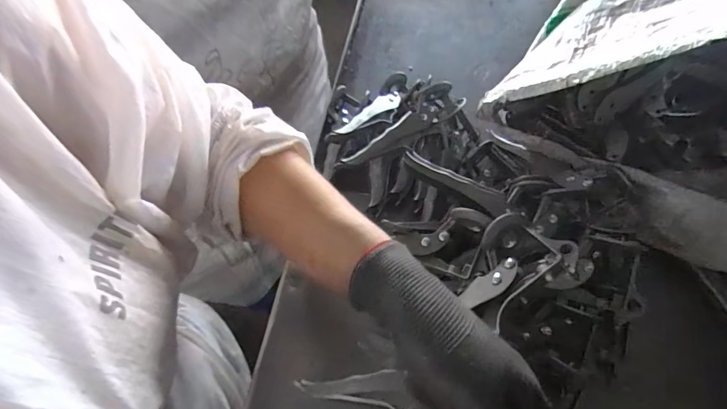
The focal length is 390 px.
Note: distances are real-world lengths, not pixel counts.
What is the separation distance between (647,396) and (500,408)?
0.631 feet

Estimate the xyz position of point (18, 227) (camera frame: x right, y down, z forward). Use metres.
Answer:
(-0.135, 0.009, 0.152)

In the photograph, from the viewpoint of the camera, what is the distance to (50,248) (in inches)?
6.38

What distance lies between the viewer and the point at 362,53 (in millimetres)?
653

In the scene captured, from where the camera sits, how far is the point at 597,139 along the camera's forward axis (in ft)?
1.294

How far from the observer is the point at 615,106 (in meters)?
0.362

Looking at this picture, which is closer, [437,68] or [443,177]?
[443,177]

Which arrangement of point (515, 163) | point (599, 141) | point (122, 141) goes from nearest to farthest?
point (122, 141), point (599, 141), point (515, 163)

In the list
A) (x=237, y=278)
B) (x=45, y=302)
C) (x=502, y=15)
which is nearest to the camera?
(x=45, y=302)

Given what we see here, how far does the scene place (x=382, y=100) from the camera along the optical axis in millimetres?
490

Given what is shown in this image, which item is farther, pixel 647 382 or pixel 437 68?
pixel 437 68

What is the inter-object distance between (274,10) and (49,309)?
27.58 inches

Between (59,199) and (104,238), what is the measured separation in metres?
0.031

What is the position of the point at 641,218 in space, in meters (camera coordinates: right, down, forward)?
(0.263, 0.013, 0.367)

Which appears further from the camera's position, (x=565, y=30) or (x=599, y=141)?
(x=599, y=141)

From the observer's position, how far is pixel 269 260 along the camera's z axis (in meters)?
1.060

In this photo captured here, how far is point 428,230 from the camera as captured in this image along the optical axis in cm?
35.3

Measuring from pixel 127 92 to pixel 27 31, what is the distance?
43mm

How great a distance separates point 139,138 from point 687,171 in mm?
469

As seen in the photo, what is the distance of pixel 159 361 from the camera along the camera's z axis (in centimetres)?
22.8

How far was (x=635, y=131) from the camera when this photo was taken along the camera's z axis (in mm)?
379

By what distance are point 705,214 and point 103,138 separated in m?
0.464

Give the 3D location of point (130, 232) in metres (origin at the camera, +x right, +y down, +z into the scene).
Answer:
(-0.129, 0.015, 0.215)
